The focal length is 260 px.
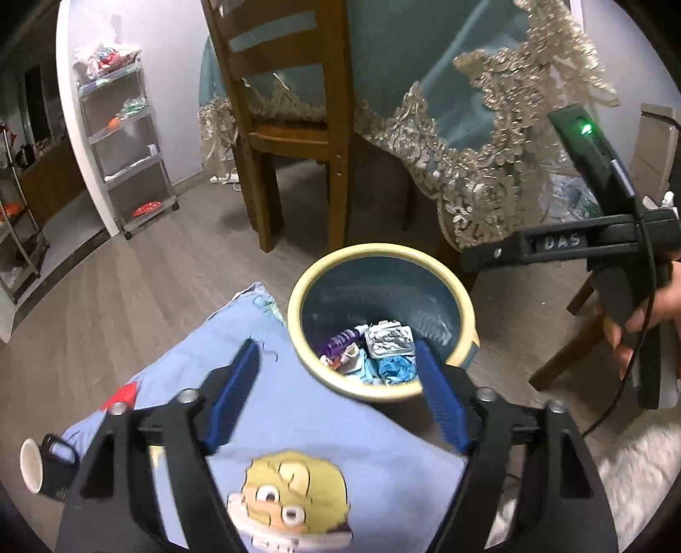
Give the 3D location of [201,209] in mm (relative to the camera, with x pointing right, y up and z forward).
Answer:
(-663, 334, 1119)

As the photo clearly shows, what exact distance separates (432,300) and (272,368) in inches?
11.12

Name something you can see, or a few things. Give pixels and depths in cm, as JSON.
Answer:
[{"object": "purple bottle", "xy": [341, 340], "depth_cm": 50.0}, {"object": "bin", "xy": [298, 298], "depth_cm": 36.5}]

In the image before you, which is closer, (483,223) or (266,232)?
(483,223)

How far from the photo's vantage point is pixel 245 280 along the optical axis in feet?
2.522

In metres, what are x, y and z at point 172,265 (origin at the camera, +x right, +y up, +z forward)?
(-0.618, 0.048, 0.839)

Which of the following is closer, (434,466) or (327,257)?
(434,466)

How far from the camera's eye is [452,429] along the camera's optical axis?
0.226 feet

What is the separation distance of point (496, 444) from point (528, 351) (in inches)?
27.38

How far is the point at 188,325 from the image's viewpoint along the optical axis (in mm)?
652

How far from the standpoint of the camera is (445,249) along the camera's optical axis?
443 millimetres

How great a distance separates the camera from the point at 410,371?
0.436m

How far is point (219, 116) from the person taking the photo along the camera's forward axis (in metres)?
0.592

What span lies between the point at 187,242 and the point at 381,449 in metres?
1.011

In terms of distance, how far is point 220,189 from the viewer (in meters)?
1.254

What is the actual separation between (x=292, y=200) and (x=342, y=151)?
2.273 feet

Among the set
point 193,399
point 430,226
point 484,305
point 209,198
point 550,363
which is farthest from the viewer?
point 209,198

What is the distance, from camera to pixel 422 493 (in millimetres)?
197
